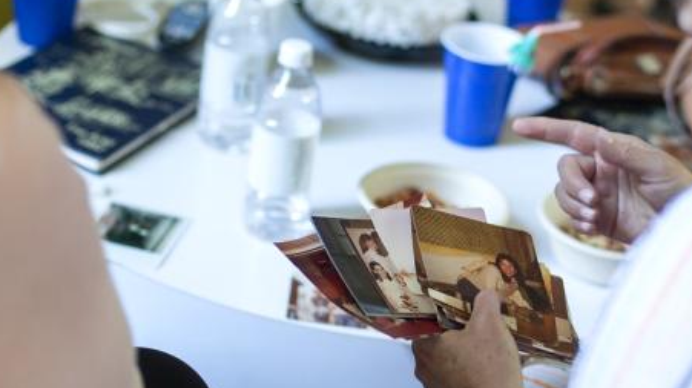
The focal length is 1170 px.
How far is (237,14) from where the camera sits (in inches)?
61.5

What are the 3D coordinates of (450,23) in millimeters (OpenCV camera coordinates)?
(157, -257, 1769)

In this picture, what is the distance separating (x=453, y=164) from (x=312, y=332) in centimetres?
41

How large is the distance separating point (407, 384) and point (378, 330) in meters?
0.18

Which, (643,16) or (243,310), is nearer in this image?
(243,310)

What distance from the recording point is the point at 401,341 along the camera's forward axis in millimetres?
1207

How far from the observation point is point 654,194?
1230 mm

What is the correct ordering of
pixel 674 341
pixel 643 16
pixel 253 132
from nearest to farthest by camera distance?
pixel 674 341, pixel 253 132, pixel 643 16

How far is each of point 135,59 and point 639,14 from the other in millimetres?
812

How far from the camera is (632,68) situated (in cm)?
172

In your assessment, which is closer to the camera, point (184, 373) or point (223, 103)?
point (184, 373)

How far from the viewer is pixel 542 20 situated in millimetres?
1909

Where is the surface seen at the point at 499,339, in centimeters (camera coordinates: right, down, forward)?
(14, 14, 108)

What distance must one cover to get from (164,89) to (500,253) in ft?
1.99

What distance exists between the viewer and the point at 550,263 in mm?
1352

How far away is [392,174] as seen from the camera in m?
1.42

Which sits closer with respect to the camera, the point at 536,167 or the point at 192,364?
the point at 192,364

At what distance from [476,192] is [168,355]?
45 centimetres

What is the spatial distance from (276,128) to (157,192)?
17 cm

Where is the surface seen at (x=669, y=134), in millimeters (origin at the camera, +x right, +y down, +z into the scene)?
(460, -86, 1644)

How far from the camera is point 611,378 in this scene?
2.35 feet

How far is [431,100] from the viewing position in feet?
5.55

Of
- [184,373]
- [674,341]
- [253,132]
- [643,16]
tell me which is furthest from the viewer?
[643,16]
